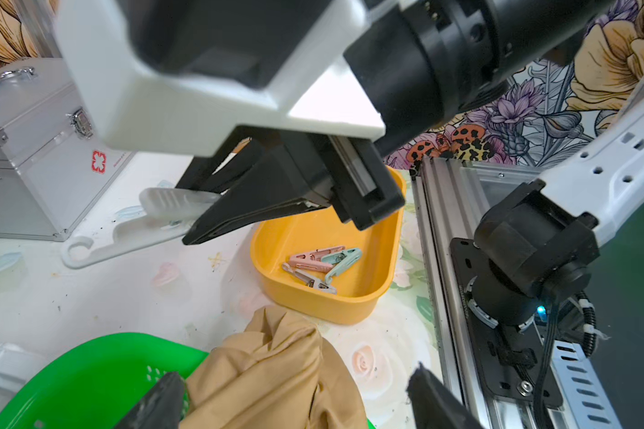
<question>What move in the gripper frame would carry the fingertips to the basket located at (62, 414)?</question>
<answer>17.8 centimetres to the left, 13.9 centimetres down, 8.0 centimetres forward</answer>
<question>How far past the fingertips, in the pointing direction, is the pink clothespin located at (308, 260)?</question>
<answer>27.5 centimetres</answer>
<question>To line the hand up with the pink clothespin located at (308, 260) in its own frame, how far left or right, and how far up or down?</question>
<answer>1.0 centimetres to the right, 14.3 centimetres down</answer>
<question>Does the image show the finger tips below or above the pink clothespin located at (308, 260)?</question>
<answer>below</answer>
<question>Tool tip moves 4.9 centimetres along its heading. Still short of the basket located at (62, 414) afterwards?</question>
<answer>yes</answer>
